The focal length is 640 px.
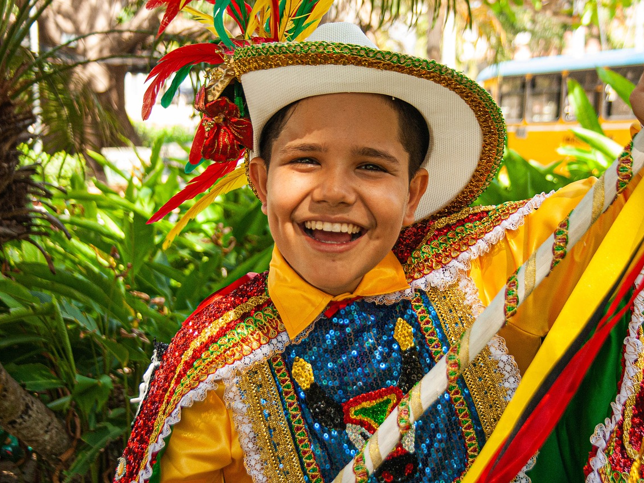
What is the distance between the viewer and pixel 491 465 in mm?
1150

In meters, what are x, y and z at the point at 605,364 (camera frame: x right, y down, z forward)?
(0.63, 0.27, 1.40)

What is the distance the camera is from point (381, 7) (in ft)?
9.49

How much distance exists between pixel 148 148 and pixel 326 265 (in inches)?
223

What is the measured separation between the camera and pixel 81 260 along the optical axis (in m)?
2.65

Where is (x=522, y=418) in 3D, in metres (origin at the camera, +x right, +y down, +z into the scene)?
(0.37, 0.32, 1.16)

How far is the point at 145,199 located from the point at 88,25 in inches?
168

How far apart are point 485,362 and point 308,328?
436 mm

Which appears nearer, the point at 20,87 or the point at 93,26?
the point at 20,87

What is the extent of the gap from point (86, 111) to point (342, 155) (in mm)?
1931

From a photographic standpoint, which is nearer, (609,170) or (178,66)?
(609,170)

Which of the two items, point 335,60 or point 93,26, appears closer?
point 335,60

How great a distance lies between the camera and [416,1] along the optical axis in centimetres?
257

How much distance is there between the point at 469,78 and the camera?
4.70ft

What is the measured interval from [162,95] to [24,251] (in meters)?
1.21

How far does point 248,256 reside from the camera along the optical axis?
287 cm

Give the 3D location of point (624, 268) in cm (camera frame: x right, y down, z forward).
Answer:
(56, 5, 117)

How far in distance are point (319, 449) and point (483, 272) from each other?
60cm

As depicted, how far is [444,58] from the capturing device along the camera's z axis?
10.4 metres

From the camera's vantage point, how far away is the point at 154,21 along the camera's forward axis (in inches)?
250

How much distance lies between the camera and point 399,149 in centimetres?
147

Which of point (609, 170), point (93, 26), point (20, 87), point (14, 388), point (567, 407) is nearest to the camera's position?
point (609, 170)

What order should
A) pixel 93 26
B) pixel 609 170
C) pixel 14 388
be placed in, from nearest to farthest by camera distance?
pixel 609 170 → pixel 14 388 → pixel 93 26
